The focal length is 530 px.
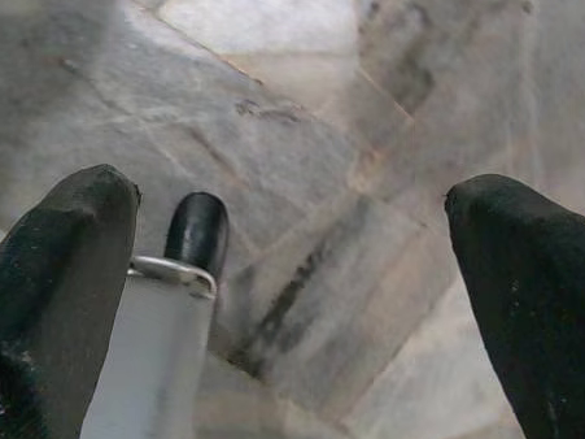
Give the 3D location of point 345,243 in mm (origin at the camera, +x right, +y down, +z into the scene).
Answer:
(64, 29, 659)

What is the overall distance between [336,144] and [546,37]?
291 millimetres

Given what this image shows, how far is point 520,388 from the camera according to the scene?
83 millimetres

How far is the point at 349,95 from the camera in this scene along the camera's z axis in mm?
633

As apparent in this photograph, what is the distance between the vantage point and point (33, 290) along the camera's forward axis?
0.199ft

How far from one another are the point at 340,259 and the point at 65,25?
43.3 cm

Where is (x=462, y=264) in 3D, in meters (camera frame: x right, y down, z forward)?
(0.032, 0.008, 0.103)

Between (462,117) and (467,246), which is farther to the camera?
(462,117)

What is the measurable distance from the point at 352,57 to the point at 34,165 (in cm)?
40.1

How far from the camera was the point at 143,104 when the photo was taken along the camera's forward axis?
0.60 m

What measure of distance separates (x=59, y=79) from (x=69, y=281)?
603mm

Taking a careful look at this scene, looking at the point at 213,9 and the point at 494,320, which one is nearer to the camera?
the point at 494,320

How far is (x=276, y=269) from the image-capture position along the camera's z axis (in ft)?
2.15

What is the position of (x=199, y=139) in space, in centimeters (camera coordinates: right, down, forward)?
(-11.2, -9.6, 61.9)

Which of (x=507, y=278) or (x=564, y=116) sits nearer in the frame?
(x=507, y=278)

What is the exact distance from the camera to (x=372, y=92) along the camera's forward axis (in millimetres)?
636

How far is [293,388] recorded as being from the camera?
26.79 inches

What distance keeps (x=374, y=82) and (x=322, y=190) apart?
14.4 centimetres

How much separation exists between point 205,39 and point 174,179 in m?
0.17

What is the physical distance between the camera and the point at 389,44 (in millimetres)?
630

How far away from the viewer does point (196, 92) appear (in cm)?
61.0
